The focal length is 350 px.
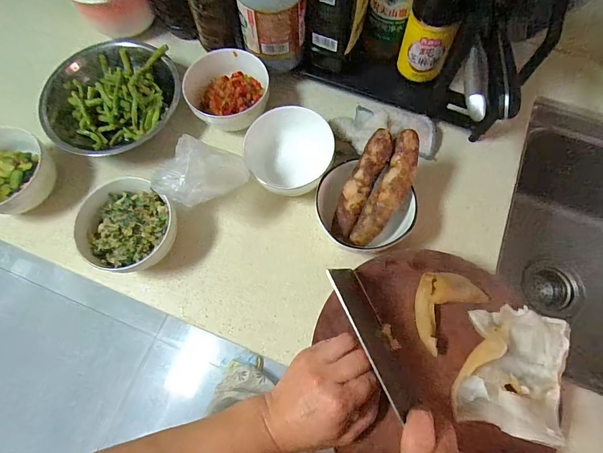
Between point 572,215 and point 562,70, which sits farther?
point 572,215

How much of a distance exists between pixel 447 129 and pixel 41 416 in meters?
1.885

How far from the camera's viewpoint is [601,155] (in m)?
0.626

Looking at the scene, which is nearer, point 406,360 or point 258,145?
point 406,360

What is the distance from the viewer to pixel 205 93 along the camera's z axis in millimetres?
491

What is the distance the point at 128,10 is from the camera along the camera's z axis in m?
0.516

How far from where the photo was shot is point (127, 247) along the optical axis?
40.3cm

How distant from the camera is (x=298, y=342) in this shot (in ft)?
1.352

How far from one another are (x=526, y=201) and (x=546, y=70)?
0.277m

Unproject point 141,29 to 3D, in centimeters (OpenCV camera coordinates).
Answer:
(-24.5, -30.2, 53.6)

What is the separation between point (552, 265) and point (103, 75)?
2.757 ft

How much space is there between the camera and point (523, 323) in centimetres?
35.8

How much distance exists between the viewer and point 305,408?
30.3cm

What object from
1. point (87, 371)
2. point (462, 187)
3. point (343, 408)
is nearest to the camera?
point (343, 408)

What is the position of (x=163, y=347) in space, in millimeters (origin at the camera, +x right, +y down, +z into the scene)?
(-515, 450, 1304)

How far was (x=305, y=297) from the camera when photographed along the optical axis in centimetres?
43.1

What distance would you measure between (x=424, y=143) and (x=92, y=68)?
46.9cm

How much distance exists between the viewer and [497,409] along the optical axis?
0.331 meters

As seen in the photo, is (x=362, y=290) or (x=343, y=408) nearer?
(x=343, y=408)

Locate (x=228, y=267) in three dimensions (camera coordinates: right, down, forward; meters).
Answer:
(-0.093, 0.051, 0.442)

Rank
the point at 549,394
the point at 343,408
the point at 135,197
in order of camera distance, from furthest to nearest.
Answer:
1. the point at 135,197
2. the point at 549,394
3. the point at 343,408

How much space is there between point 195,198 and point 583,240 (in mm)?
709

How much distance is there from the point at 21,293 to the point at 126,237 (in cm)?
90.1
